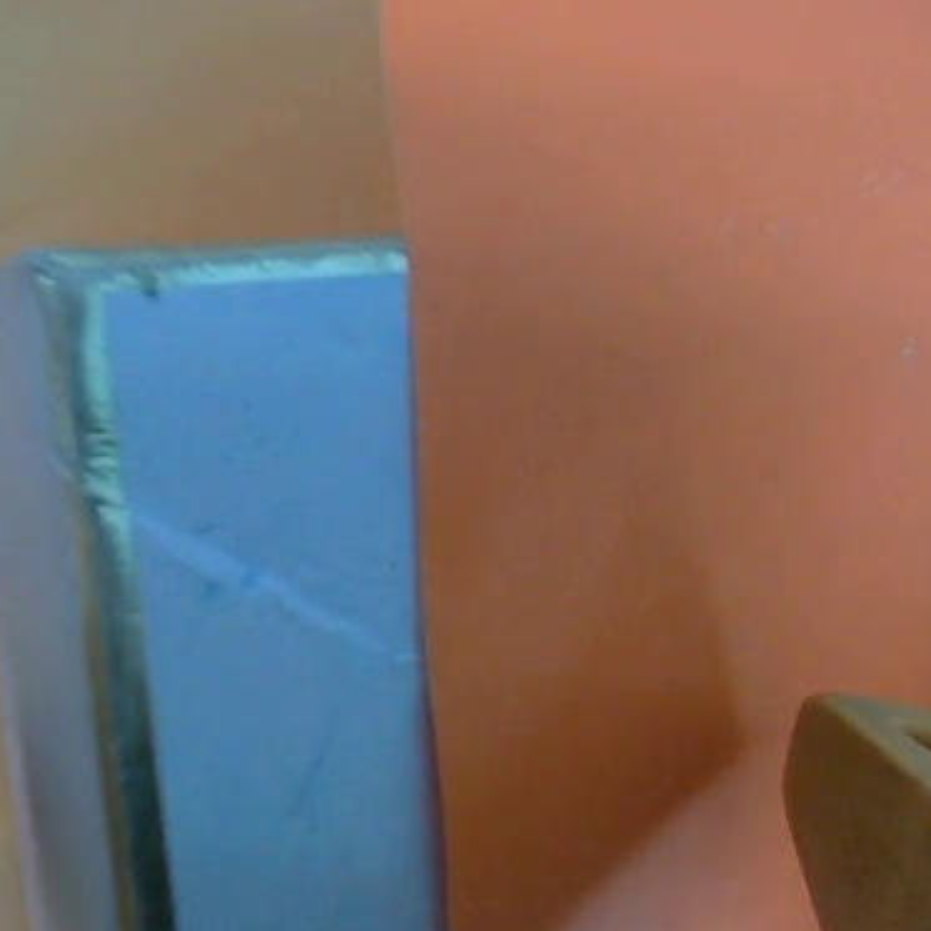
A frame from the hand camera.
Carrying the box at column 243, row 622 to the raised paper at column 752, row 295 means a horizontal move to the right in the frame.
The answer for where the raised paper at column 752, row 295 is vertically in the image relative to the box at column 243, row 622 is up.
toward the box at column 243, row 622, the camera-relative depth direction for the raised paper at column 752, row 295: closer
